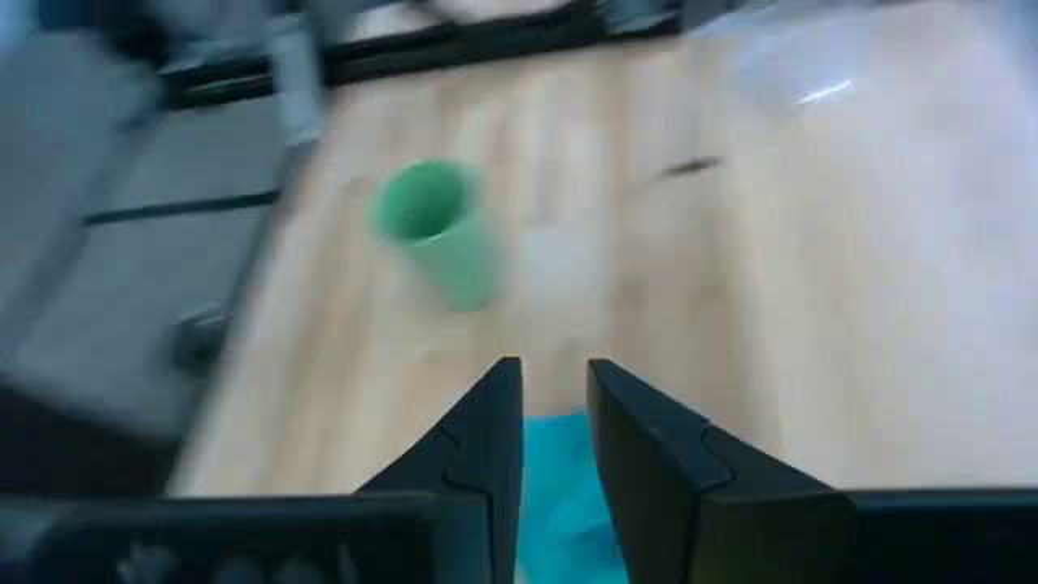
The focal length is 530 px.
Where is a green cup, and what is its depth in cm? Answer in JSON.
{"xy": [427, 218], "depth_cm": 45.6}
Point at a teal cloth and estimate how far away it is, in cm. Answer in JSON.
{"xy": [568, 537], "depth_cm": 31.4}
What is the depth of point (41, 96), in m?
2.708
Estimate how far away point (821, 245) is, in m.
0.283
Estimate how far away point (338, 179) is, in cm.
61.6
